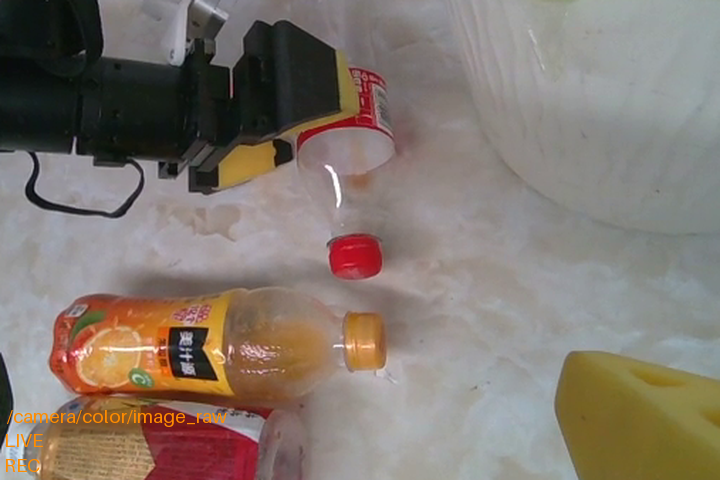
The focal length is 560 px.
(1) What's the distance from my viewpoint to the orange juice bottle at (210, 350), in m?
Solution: 0.304 m
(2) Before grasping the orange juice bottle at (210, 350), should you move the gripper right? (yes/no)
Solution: No
